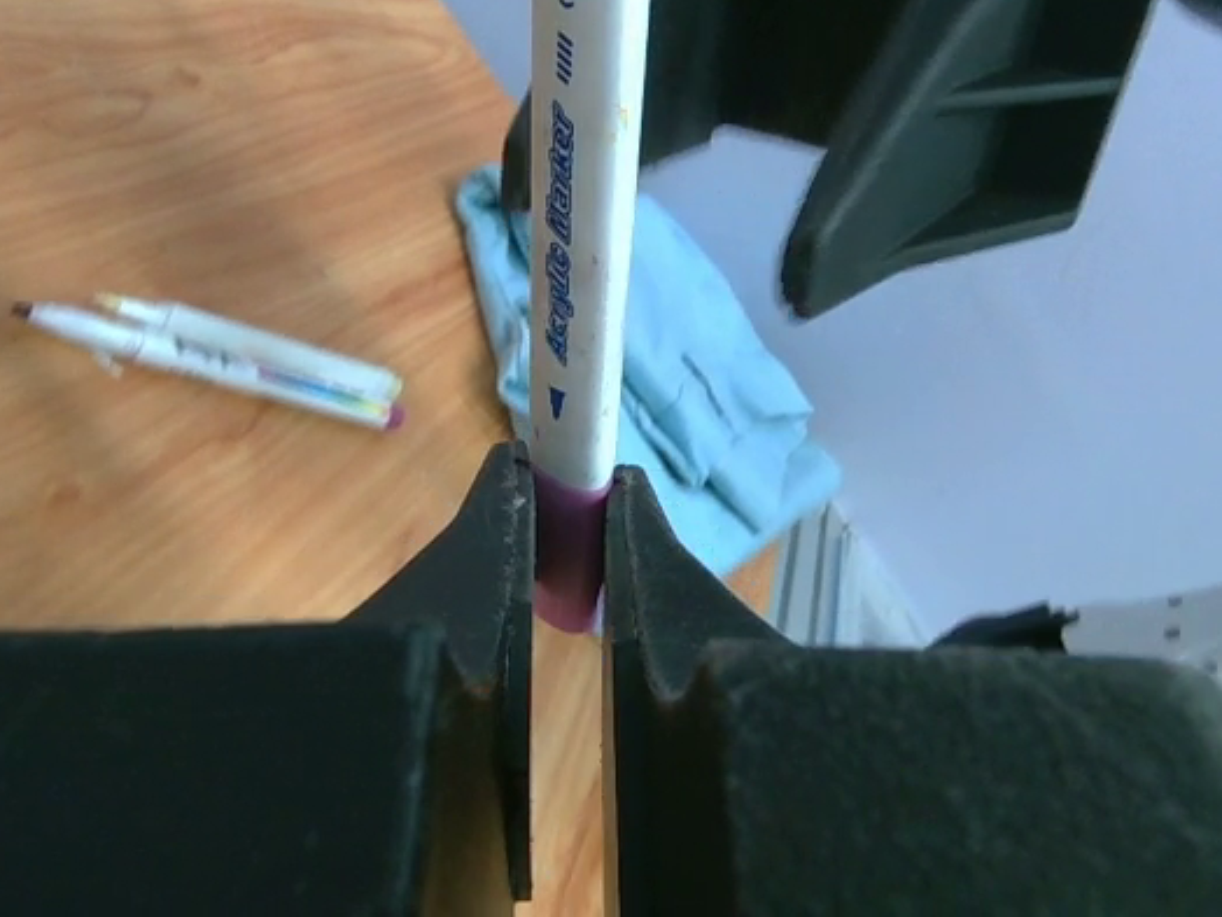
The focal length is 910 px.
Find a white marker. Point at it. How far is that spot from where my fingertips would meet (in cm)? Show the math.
Where the fingertips would meet: at (574, 479), depth ≈ 14.9 cm
White marker: at (127, 344), depth ≈ 25.5 cm
Ahead = object depth - fingertip depth = 25.5 - 14.9 = 10.6 cm
Right of the fingertips ≈ -12.6 cm
Down from the fingertips ≈ -2.4 cm
Distance = √(ahead² + right² + down²) = √(10.6² + (-12.6)² + (-2.4)²) = 16.6 cm
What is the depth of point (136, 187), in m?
0.295
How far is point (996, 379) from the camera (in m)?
0.626
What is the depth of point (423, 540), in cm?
32.3
